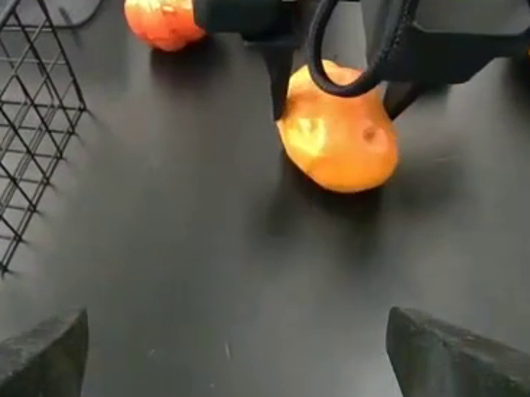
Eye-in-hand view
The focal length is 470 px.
Input: From the jaws, how far left or right is the orange-red tomato located at (159, 3), in m? Count right as positive.
Output: -0.041
Input: I need the approach-axis distance from the fingertips to the orange-red tomato located at (159, 3). Use m.
Output: 0.306
Input: Vertically, in the tool's frame, how far is it from the tool tip's line to the orange-red tomato located at (159, 3), in m? Use signs: + is up.
Output: 0.107
